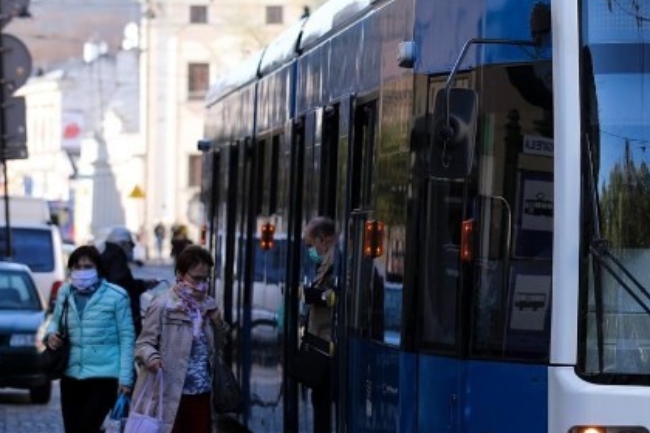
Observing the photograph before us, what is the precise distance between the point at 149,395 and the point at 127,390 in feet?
1.85

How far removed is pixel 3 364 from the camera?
25989 millimetres

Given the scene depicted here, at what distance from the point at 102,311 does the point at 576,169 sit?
5096 mm

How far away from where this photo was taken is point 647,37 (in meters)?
9.91

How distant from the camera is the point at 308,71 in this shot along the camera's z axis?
50.5ft

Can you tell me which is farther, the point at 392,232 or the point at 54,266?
the point at 54,266

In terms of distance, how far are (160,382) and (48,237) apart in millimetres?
21332

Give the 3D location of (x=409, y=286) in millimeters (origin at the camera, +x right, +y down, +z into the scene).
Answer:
(361, 302, 10927)

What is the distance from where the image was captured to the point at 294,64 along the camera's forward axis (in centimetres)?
1630

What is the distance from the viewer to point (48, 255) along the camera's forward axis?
34306mm

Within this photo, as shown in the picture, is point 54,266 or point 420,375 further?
point 54,266

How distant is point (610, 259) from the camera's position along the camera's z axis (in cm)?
982

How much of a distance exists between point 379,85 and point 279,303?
411 cm

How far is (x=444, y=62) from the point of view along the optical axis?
10.8 m

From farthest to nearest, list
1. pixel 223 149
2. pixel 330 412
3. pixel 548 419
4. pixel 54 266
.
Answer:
pixel 54 266, pixel 223 149, pixel 330 412, pixel 548 419

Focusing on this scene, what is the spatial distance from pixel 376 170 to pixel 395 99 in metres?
0.58

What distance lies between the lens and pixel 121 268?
19398 millimetres

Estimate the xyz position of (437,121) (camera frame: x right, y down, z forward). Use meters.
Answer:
(0.43, -0.37, 9.87)

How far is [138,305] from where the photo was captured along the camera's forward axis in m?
20.7

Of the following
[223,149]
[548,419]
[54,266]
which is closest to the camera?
[548,419]

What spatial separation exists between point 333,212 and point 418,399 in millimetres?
2956

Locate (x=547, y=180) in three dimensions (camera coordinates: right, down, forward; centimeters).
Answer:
(87, -14, 995)
